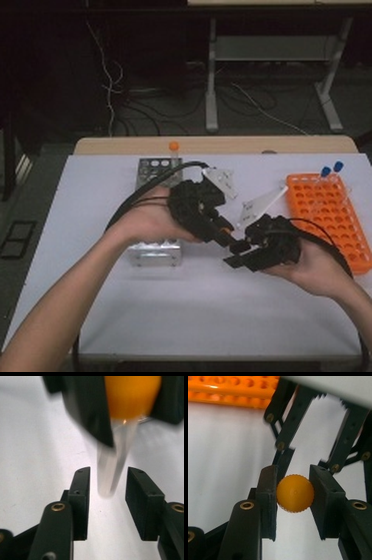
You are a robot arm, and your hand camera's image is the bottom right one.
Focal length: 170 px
The spot at pixel (292, 419) is more remote from the camera than the spot at pixel (316, 481) by 32 millimeters.
The range from the camera to the ribbed orange cap near (295, 493) is 82 millimeters.
The range from the camera to the spot at pixel (364, 528) is 58 millimeters.
The estimated distance from the ribbed orange cap near (295, 493) to the spot at pixel (297, 501) is 4 millimeters.
For the spot at pixel (347, 473) versus the spot at pixel (297, 501), the deeper object is the spot at pixel (347, 473).
Looking through the camera, the spot at pixel (313, 532) is about 244 millimeters away.
